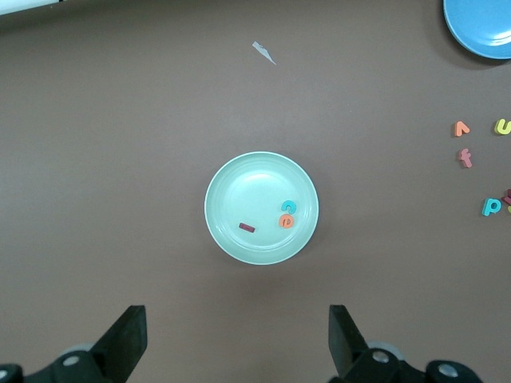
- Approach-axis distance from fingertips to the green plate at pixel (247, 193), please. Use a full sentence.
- Looking down the gripper's axis, the fingertips are behind the green plate at pixel (247, 193) by 15.5 in.
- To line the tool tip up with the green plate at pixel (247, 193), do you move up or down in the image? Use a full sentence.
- In image space, the end effector points at the green plate at pixel (247, 193) after moving up.
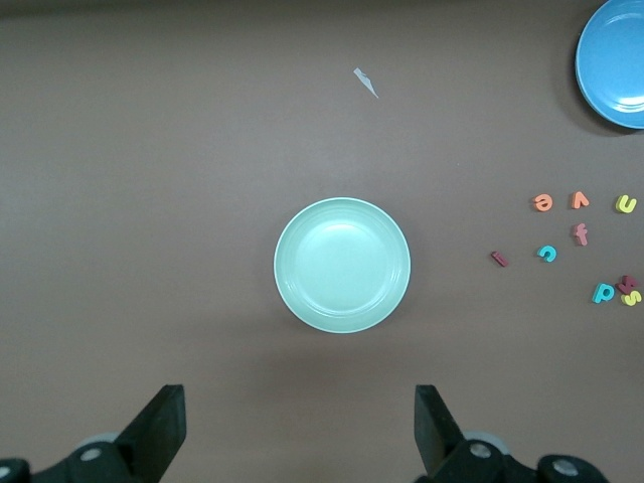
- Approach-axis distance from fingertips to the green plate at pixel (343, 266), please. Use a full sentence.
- Looking down the gripper's axis, the fingertips are behind the green plate at pixel (343, 266) by 16.6 in.
